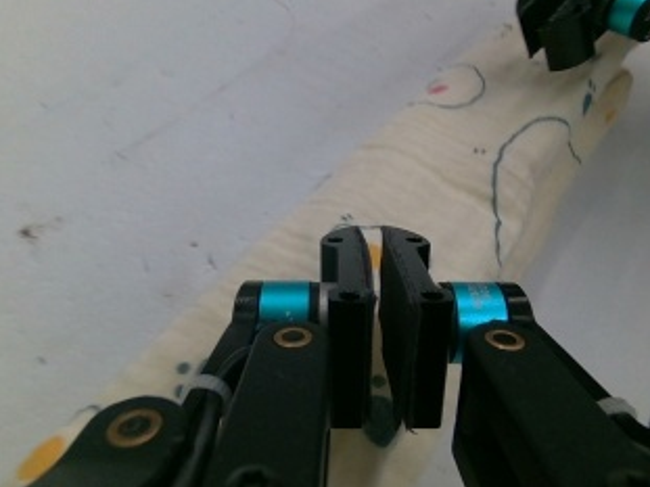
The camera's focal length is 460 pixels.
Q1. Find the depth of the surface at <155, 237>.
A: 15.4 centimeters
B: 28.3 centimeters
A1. A

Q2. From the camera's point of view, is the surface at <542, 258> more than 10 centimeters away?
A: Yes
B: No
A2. A

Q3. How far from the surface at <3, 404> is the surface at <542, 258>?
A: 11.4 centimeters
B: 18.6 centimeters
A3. B

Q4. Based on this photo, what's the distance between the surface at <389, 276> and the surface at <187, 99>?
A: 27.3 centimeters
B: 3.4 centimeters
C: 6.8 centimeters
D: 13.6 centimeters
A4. D

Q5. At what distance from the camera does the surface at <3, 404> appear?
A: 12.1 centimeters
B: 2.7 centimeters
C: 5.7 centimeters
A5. A

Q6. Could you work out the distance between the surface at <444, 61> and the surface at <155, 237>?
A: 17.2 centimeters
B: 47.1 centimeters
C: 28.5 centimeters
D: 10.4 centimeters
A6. A

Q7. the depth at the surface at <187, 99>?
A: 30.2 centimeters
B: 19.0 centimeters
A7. B

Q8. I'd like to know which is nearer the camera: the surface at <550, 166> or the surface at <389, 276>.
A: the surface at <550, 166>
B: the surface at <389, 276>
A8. B

